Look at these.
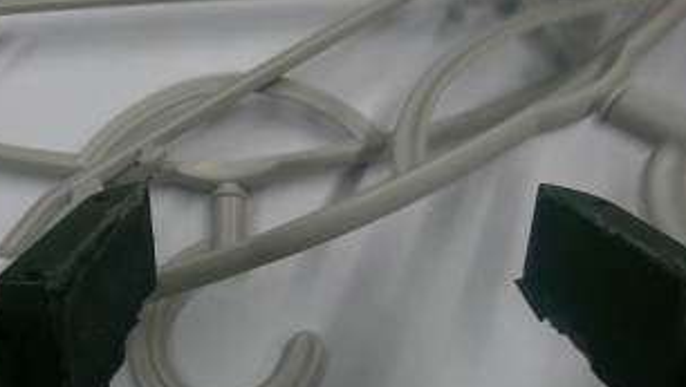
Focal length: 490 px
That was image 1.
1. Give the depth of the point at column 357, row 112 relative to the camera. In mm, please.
210 mm
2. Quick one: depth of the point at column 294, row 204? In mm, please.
193 mm
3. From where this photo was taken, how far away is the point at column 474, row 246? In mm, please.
188 mm
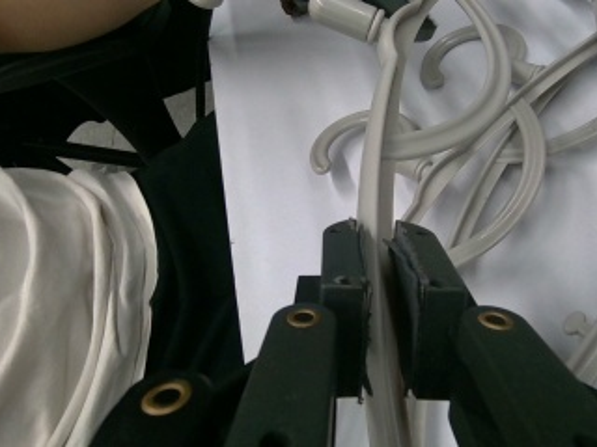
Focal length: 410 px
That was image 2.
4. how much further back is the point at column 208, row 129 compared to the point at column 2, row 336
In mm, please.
128 mm
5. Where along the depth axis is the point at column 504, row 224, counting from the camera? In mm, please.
186 mm
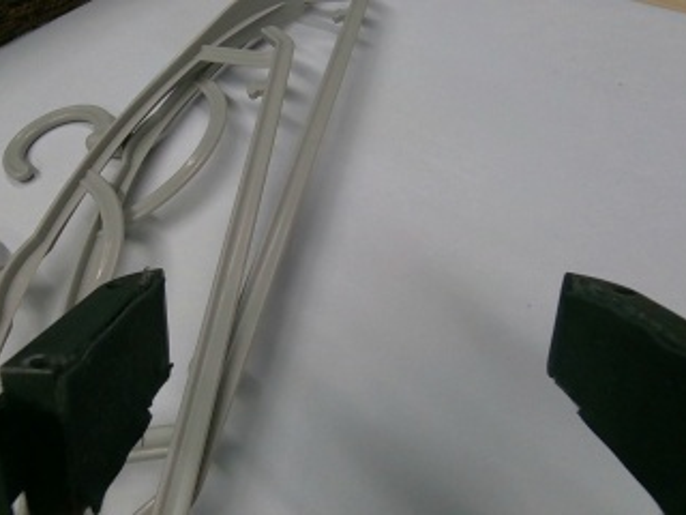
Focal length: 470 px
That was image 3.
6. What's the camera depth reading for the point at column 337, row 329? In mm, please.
187 mm
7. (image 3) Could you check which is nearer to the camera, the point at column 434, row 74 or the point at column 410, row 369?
the point at column 410, row 369
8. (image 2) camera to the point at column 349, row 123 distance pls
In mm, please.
272 mm
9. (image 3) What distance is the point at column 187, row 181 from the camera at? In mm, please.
226 mm
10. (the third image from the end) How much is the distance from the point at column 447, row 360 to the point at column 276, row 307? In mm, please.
60 mm
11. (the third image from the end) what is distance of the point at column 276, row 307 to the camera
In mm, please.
172 mm
